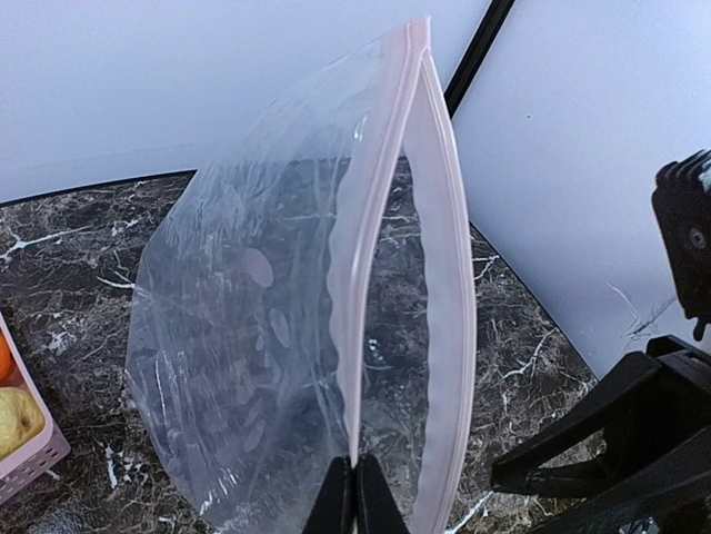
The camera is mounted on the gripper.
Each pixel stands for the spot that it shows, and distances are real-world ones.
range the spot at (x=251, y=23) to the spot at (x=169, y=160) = 25 cm
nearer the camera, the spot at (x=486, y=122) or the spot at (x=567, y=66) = the spot at (x=567, y=66)
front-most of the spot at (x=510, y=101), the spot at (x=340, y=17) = the spot at (x=340, y=17)
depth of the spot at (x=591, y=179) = 57 cm
